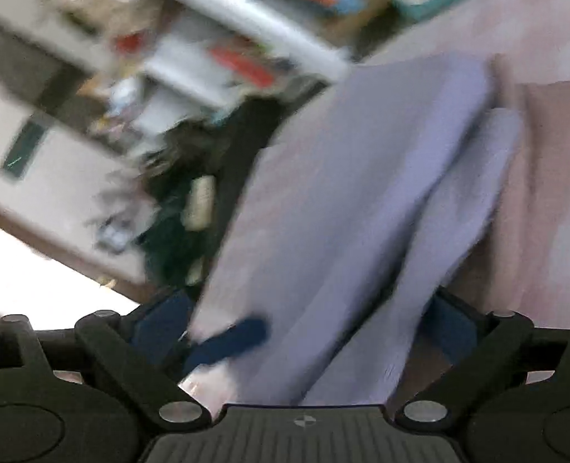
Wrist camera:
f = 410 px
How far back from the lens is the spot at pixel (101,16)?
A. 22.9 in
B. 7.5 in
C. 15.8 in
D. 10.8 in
A
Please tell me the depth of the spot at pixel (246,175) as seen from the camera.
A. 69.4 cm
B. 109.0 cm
A
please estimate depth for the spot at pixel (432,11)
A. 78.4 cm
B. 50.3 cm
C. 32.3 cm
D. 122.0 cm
C
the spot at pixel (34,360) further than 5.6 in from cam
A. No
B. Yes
A
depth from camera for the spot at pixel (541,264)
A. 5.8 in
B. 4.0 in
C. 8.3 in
A
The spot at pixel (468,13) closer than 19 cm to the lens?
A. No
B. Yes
A
